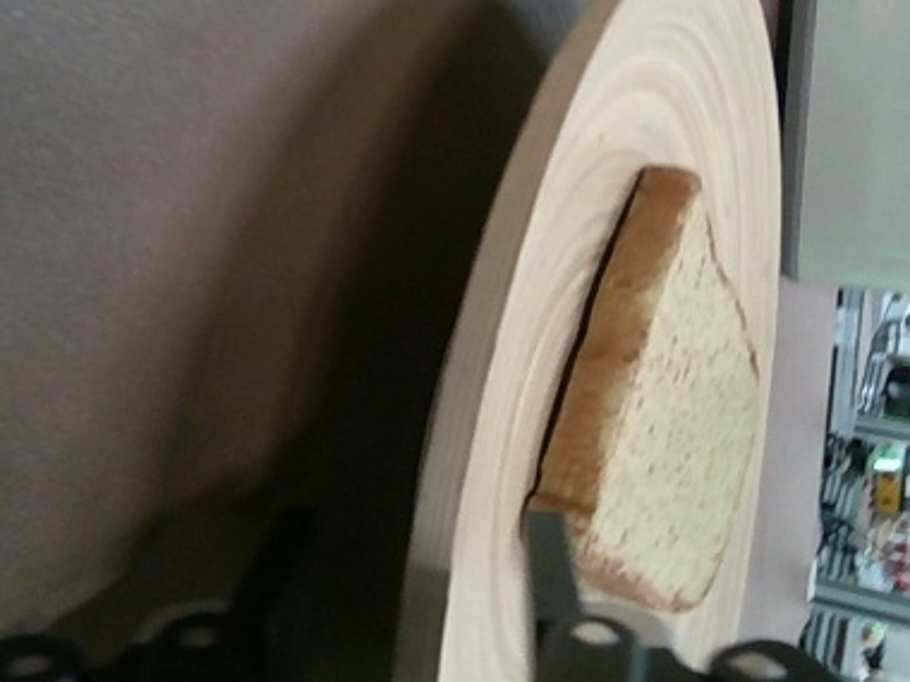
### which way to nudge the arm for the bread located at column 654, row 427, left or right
The answer is right.

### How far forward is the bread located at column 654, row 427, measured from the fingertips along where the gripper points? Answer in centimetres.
Approximately 9.7 cm.

